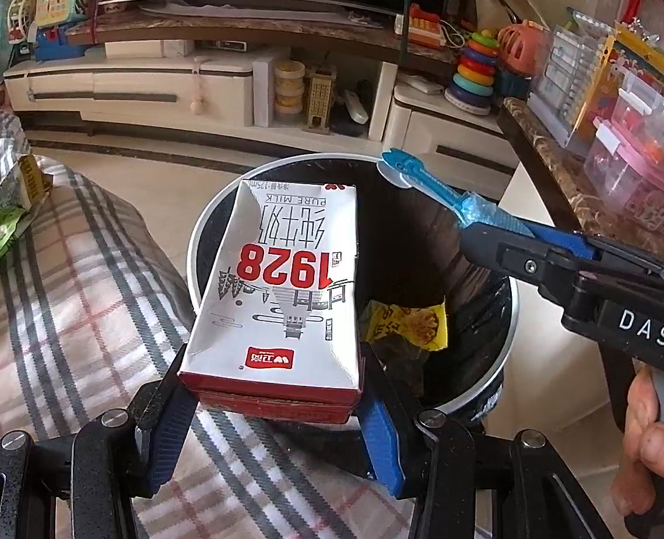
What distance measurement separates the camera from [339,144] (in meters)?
1.048

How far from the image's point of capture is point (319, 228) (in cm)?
12.5

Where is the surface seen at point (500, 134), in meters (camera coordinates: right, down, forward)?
(0.498, -0.374, 0.905)

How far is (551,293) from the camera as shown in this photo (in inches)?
4.78

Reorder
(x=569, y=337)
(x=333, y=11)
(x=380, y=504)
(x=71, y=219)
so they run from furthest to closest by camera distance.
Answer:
(x=333, y=11) > (x=569, y=337) > (x=71, y=219) > (x=380, y=504)

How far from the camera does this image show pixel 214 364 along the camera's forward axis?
8.8cm

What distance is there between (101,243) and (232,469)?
16.9 centimetres

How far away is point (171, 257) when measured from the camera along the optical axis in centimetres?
83.6

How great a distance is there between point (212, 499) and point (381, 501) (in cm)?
7.8

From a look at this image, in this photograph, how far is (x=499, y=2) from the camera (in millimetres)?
822

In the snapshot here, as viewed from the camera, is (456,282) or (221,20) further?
(221,20)

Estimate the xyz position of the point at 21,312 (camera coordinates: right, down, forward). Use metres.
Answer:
(-0.187, 0.028, 0.159)

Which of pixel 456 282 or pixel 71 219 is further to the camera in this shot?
pixel 456 282

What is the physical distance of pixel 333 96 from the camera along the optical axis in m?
1.047

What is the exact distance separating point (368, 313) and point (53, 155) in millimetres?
1354

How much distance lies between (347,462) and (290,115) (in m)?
1.067

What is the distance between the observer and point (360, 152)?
104.7cm

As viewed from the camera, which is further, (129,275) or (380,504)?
(129,275)

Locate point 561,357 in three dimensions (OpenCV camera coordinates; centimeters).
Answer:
(38.6, 14.4, 49.7)

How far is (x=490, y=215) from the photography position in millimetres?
164

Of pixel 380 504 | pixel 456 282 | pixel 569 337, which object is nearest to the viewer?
pixel 380 504

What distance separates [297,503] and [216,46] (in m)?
1.217

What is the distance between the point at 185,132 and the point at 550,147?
1.067 metres
